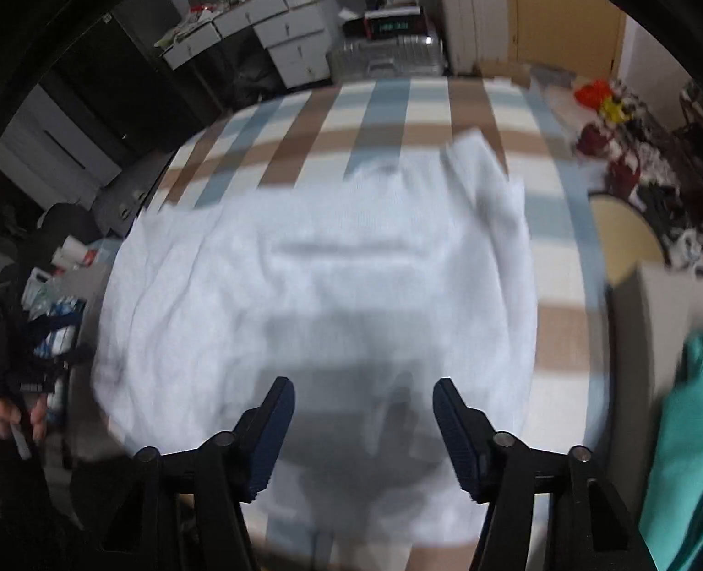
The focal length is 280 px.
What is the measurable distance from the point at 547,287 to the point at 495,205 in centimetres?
8.9

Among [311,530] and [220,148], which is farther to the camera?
[220,148]

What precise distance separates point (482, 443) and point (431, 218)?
179mm

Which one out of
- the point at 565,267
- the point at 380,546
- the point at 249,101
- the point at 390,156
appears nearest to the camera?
the point at 380,546

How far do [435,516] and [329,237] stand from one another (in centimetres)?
23.2

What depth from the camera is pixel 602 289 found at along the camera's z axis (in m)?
0.183

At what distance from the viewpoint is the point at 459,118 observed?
12.12 inches

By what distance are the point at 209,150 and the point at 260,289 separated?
1.279ft

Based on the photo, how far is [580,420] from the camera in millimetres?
149

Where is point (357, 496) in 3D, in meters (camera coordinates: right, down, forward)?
(0.003, 0.150, 0.161)

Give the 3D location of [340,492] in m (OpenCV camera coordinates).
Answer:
(-0.010, 0.149, 0.165)

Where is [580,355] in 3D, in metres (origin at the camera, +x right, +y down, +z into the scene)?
(0.189, 0.054, 0.170)

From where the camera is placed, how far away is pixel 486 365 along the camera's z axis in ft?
0.547

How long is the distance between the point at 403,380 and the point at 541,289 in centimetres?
14.2

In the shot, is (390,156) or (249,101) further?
(249,101)

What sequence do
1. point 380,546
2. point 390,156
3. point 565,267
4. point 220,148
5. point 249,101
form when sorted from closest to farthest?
point 380,546 < point 565,267 < point 390,156 < point 220,148 < point 249,101

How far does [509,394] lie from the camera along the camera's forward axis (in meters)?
0.155

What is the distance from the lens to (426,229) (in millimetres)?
212

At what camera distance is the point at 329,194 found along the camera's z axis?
0.242 m

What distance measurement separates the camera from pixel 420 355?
18.7 cm

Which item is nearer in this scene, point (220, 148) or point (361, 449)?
point (361, 449)

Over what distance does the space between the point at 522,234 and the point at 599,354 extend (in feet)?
0.421

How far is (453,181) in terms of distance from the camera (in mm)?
205
